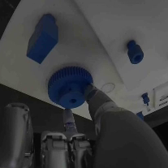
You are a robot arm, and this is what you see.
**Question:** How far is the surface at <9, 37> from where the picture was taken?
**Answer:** It's about 8.4 cm away.

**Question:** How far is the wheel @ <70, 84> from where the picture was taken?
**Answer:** It's about 12.5 cm away.

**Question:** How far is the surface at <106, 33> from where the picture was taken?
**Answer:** It's about 8.7 cm away.

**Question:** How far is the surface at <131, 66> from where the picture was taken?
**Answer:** It's about 12.0 cm away.

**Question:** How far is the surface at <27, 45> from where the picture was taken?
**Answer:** It's about 9.5 cm away.

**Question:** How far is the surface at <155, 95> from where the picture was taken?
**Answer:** It's about 20.6 cm away.

